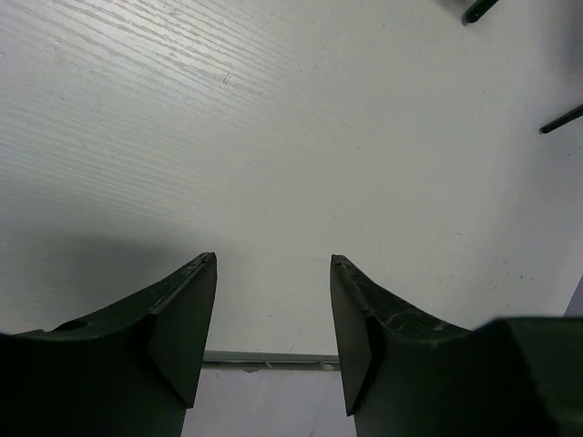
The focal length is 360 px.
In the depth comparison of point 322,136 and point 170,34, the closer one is point 170,34.
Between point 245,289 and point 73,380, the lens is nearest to point 73,380.
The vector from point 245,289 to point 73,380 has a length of 23.8 centimetres.
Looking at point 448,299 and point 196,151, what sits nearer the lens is point 196,151.
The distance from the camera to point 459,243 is 40.2 centimetres.
